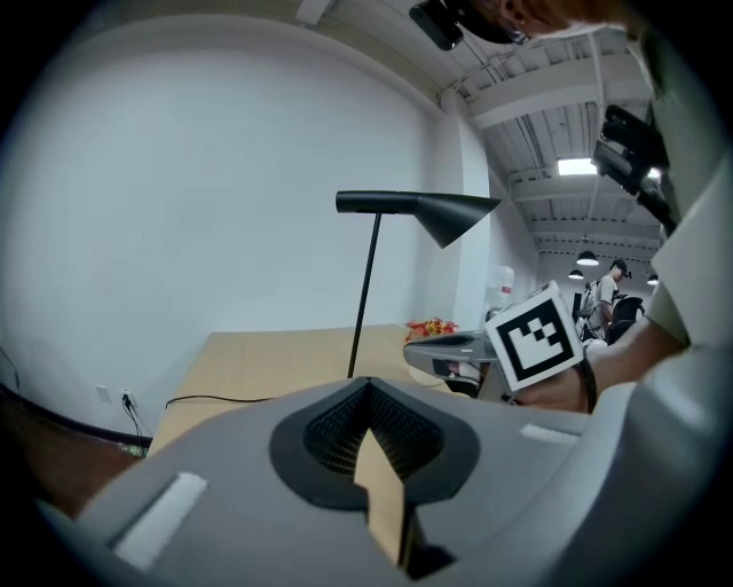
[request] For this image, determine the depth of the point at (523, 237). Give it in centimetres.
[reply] 280.9 cm
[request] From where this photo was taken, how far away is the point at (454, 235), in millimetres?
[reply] 256 mm
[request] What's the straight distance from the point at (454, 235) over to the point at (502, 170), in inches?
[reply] 123.3 in
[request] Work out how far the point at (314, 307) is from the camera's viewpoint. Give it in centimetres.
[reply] 80.7 cm
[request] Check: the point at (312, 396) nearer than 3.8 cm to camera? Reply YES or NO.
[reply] NO
